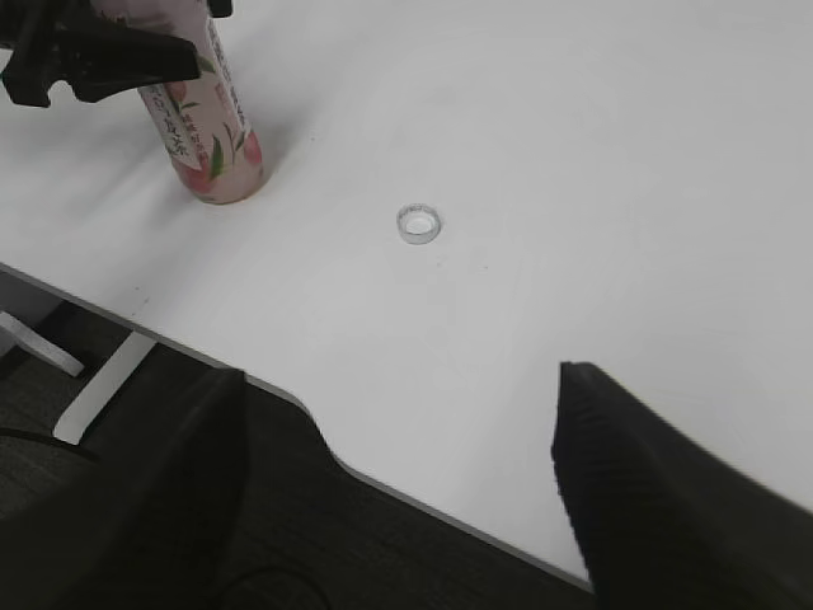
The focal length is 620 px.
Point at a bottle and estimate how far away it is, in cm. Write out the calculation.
Pixel: (192, 115)
Edge pixels: (147, 110), (228, 69)
Apparent span = sqrt((228 - 147)^2 + (110 - 69)^2) = 91 px
True span: about 5.8 cm
Depth = focal length * true span / apparent span = 620 * 5.8 / 91 = 39.5 cm
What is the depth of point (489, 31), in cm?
57.1
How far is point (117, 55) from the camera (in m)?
0.34
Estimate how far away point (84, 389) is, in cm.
118.2
